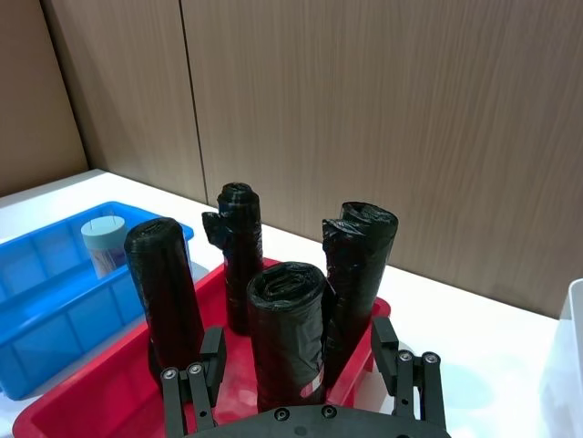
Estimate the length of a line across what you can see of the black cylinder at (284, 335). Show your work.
Real size ≈ 4.1 cm
Opposite edges: (252, 337), (322, 334)
Size in the image = sqrt((322 - 252)^2 + (337 - 334)^2) = 70 px
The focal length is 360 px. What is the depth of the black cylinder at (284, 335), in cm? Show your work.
Distance from the camera = focal length * real size / size in the image = 360 * 4.1 / 70 = 21.1 cm
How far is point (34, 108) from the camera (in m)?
0.757
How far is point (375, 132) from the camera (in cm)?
44.1
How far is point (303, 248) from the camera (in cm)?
55.0
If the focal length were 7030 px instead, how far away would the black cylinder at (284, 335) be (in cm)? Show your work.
Distance from the camera = focal length * real size / size in the image = 7030 * 4.1 / 70 = 411.8 cm
